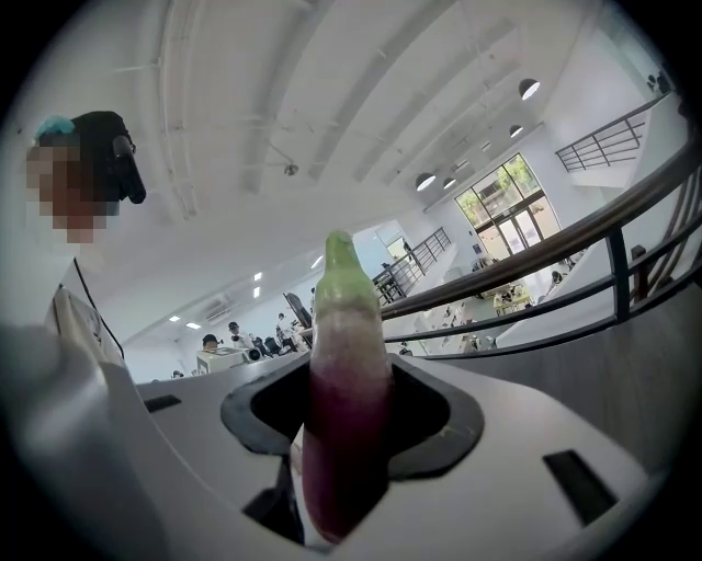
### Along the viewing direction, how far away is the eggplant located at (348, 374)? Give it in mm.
72 millimetres

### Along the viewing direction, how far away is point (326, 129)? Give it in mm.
2357 millimetres

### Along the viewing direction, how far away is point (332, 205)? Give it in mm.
3612 millimetres

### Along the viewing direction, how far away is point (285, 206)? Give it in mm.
2894 millimetres

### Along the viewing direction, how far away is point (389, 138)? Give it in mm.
3203 millimetres

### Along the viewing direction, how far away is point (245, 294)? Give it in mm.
5408 millimetres

